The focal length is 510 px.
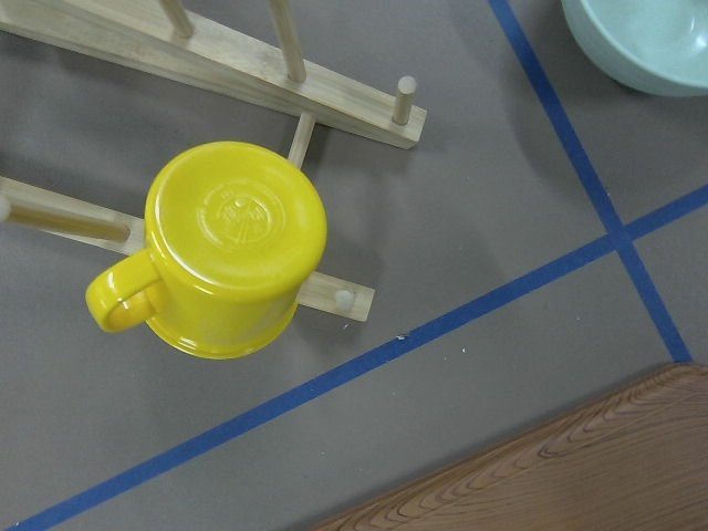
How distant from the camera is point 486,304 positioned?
29.0cm

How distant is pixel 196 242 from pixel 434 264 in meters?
0.150

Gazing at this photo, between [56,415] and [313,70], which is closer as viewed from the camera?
[313,70]

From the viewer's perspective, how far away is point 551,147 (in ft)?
0.963

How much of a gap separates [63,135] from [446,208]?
22.4cm

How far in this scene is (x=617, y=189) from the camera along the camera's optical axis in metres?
0.292

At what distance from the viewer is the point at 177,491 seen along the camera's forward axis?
0.286 metres

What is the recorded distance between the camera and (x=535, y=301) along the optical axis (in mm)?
290

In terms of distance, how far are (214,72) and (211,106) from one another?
24 mm

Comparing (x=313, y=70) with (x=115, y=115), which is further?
(x=115, y=115)

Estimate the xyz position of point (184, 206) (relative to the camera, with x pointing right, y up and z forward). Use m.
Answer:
(-0.060, 0.022, 0.183)

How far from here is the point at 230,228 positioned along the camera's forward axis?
18.5cm

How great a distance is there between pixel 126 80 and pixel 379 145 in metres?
0.151

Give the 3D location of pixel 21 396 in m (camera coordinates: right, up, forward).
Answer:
(-0.188, -0.073, 0.289)

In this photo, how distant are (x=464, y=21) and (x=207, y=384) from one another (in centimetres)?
25.5

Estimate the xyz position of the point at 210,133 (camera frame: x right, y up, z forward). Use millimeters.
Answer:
(-82, 77, 295)

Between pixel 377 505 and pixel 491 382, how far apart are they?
91 mm

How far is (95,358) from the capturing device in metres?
0.290

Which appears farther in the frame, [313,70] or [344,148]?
[344,148]

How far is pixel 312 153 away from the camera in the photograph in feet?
0.965

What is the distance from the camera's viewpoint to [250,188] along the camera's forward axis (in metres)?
0.193
